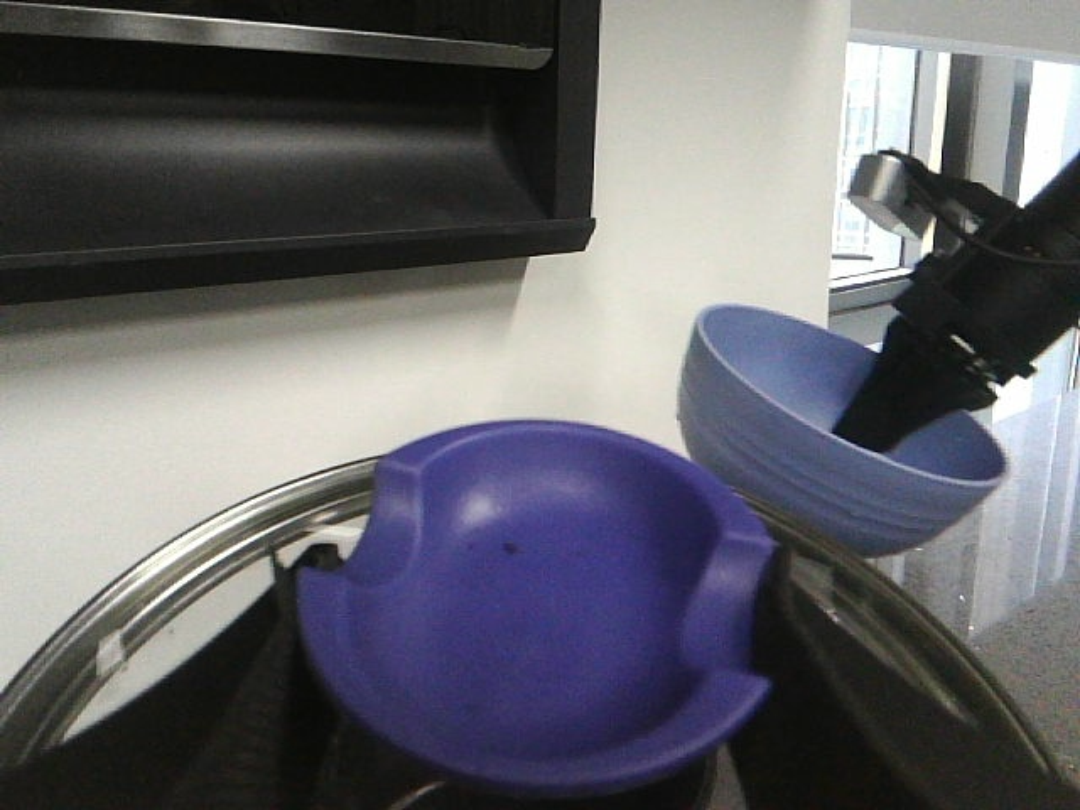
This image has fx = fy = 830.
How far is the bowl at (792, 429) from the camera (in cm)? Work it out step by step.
True size ≈ 12.9 cm
Edges: (686, 355), (972, 510)
Size in the image = √((972 - 686)² + (510 - 355)²) = 325 px
Depth = focal length · true size / size in the image = 830 · 12.9 / 325 = 32.9 cm
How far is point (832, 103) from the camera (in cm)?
77.6
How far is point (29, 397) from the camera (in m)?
0.444
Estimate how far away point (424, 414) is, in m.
0.591
